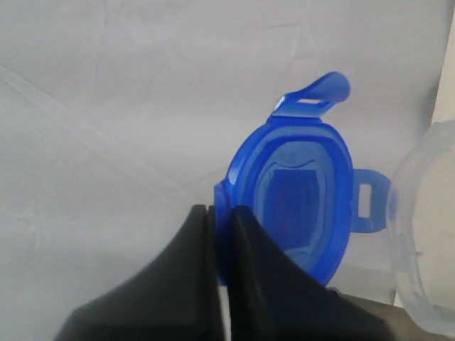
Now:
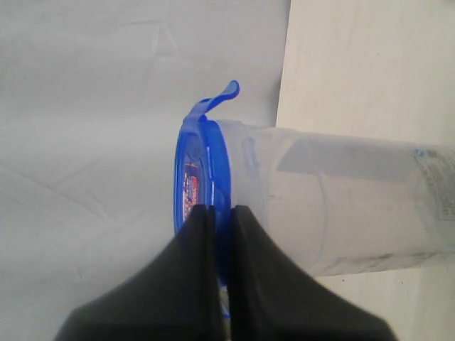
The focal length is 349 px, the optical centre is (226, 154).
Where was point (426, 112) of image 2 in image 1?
out of view
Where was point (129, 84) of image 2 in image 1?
[264, 88]
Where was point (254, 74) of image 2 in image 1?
[404, 78]
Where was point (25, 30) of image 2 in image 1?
[175, 36]
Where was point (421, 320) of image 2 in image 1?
out of view
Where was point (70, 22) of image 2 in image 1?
[214, 28]
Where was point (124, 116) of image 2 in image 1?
[257, 120]
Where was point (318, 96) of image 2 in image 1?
out of view
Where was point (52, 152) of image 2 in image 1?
[189, 152]
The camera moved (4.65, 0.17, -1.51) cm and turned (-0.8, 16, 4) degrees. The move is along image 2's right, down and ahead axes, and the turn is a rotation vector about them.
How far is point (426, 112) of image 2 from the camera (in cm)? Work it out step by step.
In image 1: out of view, so can't triangulate
Depth by eye ≈ 25.3 cm
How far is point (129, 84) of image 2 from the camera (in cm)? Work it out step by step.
In image 1: (264, 88)
Lens distortion: small
Corrected for the turn = (264, 88) rotated by (0.8, -16, -4) degrees = (161, 83)
Disparity in x = 161 - 129 = 32 px
Pixels from centre = 161 - 226 = -65 px
Depth = (focal length * move right - pixels from centre * move ahead) / disparity = (349 * 4.65 - (-65) * (-1.51)) / 32 = (1622.85 - 98.15) / 32 = 1524.7 / 32 = 47.6 cm
